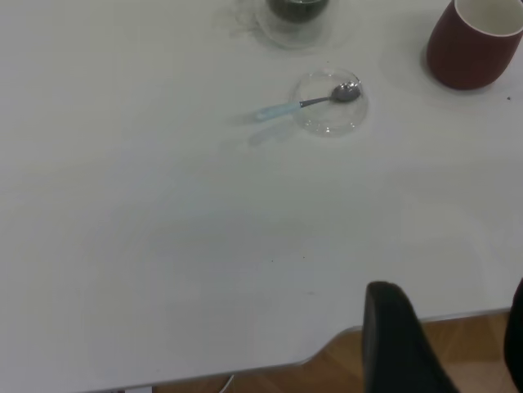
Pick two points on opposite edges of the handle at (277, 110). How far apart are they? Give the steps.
Physical span ≈ 5.1 cm
Edges: (256, 116), (300, 105)
Span in pixels = sqrt((300 - 256)^2 + (116 - 105)^2) = 45 px
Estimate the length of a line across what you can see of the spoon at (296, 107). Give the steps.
Physical span ≈ 12.4 cm
Edges: (258, 120), (359, 88)
Span in pixels = sqrt((359 - 258)^2 + (120 - 88)^2) = 106 px
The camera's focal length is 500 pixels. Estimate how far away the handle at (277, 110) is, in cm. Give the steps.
Distance from the camera = focal length * physical span / span in pixels = 500 * 5.1 / 45 = 56.7 cm
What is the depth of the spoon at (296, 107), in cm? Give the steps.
Distance from the camera = focal length * physical span / span in pixels = 500 * 12.4 / 106 = 58.5 cm
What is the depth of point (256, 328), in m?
0.455
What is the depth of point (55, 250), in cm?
47.6
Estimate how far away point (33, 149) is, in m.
0.522
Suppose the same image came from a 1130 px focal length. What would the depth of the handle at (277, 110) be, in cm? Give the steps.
Distance from the camera = focal length * physical span / span in pixels = 1130 * 5.1 / 45 = 128.1 cm
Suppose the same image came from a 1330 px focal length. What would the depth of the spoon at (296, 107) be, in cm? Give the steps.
Distance from the camera = focal length * physical span / span in pixels = 1330 * 12.4 / 106 = 155.6 cm
